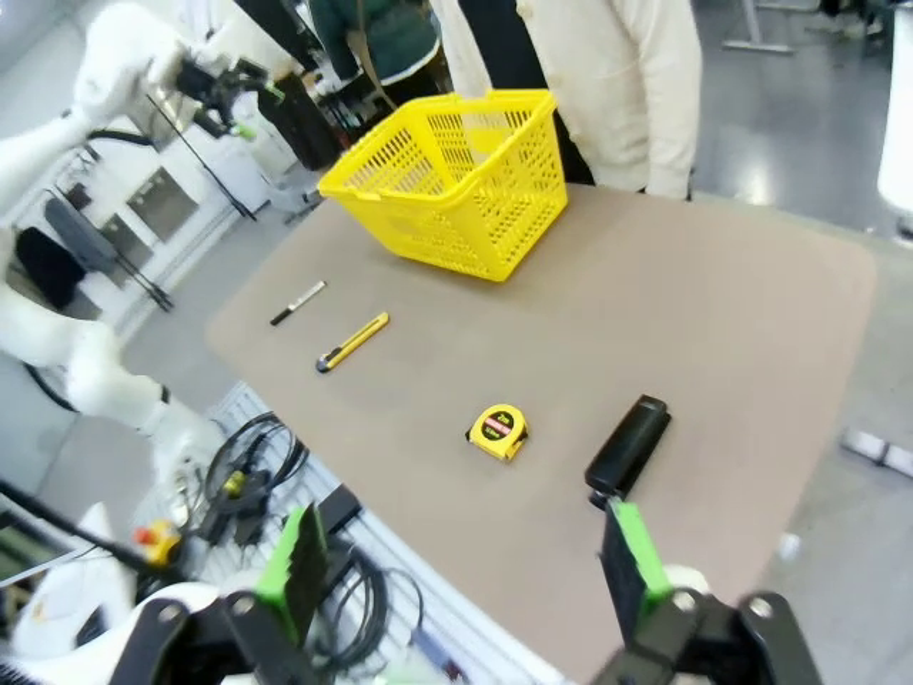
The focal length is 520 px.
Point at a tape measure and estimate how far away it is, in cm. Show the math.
Location: (500, 431)
Endpoints: (486, 452), (514, 407)
Size in pixels = sqrt((514 - 486)**2 + (452 - 407)**2) = 53 px
True size ~ 6.0 cm
Depth = focal length * true size / size in pixels = 520 * 6.0 / 53 = 58.9 cm
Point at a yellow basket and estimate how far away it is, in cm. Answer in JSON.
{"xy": [432, 153], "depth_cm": 91.8}
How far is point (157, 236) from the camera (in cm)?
386.4
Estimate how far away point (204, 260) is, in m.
4.13
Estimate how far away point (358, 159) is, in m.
0.84
